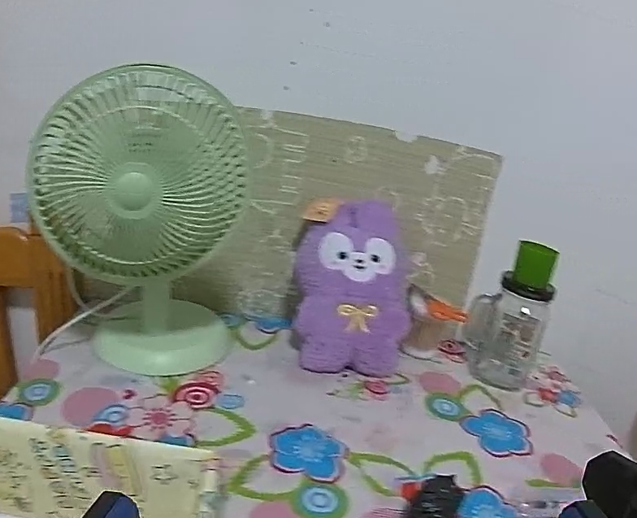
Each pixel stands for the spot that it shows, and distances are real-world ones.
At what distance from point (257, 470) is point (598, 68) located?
27.36 inches

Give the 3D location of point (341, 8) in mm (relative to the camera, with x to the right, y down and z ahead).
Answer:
(26, -328, 592)

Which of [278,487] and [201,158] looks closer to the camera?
[278,487]

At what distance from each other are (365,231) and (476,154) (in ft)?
0.640

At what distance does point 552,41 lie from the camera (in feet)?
1.991

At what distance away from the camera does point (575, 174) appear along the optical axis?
2.186 feet

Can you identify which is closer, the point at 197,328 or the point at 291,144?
the point at 197,328

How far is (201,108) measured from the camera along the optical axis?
421 mm

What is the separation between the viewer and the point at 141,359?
52.5 cm

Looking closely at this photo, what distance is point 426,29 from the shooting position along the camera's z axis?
60.3 centimetres

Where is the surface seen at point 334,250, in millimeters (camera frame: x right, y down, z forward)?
(19, -10, 601)

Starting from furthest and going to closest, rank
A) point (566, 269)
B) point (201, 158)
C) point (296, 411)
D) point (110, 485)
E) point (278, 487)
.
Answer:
point (566, 269) → point (296, 411) → point (201, 158) → point (278, 487) → point (110, 485)

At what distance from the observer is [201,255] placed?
48.8cm

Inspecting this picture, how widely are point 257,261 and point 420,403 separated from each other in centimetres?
29.5

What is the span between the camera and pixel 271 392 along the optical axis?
1.719 feet

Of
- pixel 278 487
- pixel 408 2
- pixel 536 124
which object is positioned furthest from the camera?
pixel 536 124

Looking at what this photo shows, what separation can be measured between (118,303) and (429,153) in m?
0.478

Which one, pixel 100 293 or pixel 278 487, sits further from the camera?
pixel 100 293

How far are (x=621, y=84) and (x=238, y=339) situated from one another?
669 mm

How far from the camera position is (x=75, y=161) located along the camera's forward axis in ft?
1.328

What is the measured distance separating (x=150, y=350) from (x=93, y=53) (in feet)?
1.334

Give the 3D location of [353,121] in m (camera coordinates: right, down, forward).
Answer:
(0.044, -0.182, 0.639)

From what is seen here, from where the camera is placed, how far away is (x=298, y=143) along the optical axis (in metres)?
0.644
